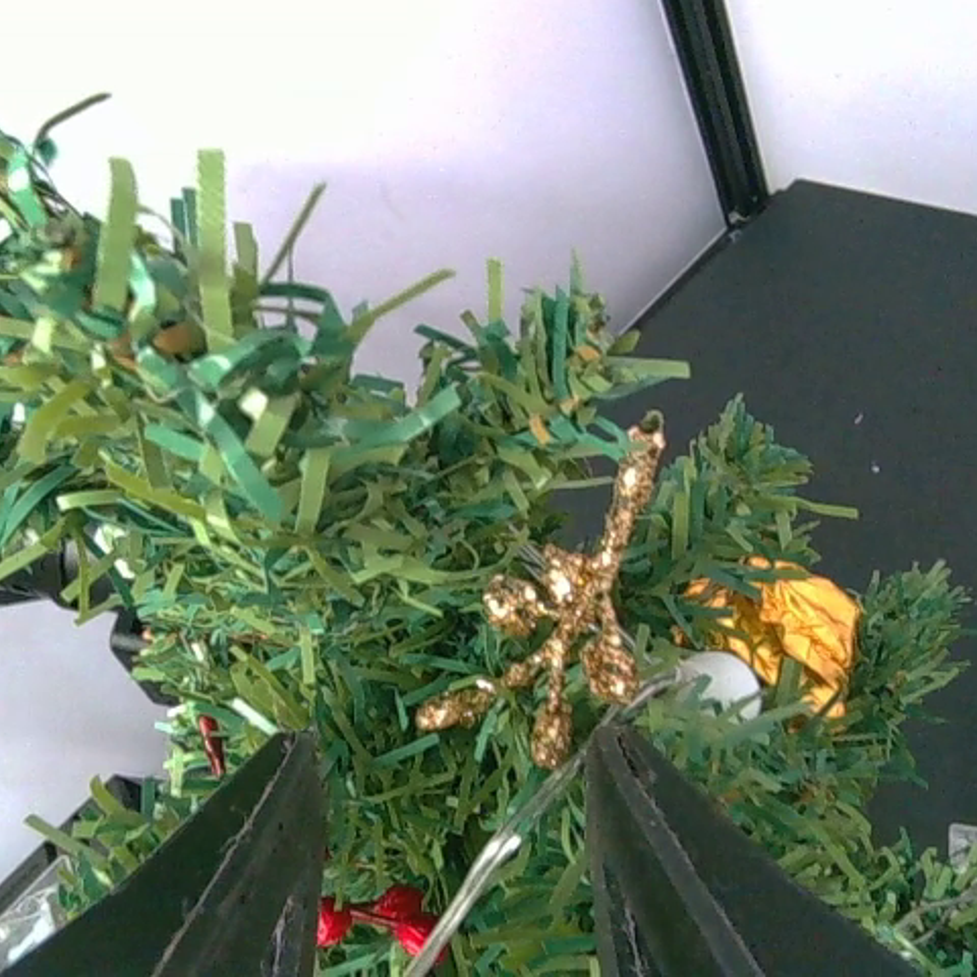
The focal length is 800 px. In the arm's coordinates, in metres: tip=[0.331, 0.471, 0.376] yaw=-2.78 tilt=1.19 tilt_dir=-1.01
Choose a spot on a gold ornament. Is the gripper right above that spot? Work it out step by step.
Gold ornament: at (564, 619)
Where the gripper would land: (539, 830)
Offset right in the image ≈ 0.012 m
Offset up in the image ≈ 0.023 m
Image right, in the arm's axes = (cos(yaw), sin(yaw)) = (cos(-2.78), sin(-2.78)) = (-0.935, -0.354)
Image up, in the arm's axes = (-sin(yaw), cos(yaw)) = (0.354, -0.935)
Move = offset right * image right + offset up * image up = 0.012 * (-0.935, -0.354) + 0.023 * (0.354, -0.935) = (-0.003, -0.026) m
New position = tip + move = (0.331, 0.471) + (-0.003, -0.026) = (0.328, 0.445) m
Length of the move = sqrt((-0.003)^2 + (-0.026)^2) = 0.026 m
Lined up (within 0.02 m)? 0.026 >= 0.02, so no
